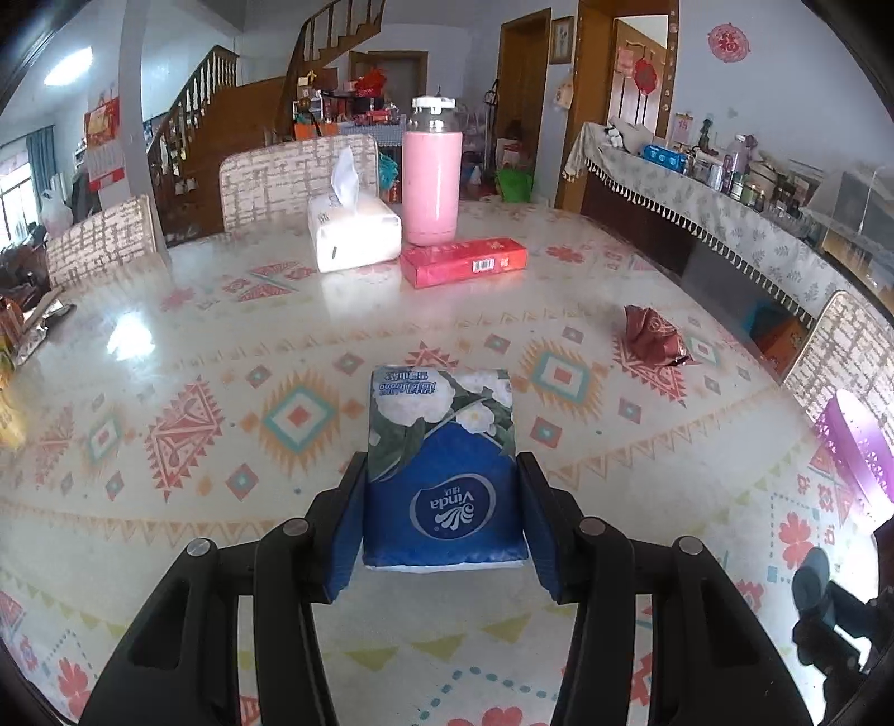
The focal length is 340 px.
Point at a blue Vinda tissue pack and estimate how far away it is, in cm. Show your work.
Pixel: (445, 475)
Endpoints: (367, 468), (516, 471)
Size in pixels = √((516 − 367)² + (471 − 468)²) = 149 px
Actual size ≈ 4.9 cm
Distance = focal length × actual size / size in pixels = 340 × 4.9 / 149 = 11.2 cm
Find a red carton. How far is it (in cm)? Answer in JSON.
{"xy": [464, 268], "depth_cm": 33.8}
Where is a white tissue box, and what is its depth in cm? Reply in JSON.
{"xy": [355, 235], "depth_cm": 33.4}
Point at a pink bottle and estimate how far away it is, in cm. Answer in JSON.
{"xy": [432, 185], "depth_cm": 35.0}
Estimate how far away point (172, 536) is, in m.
0.135
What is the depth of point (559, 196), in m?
2.439
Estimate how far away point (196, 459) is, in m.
0.176
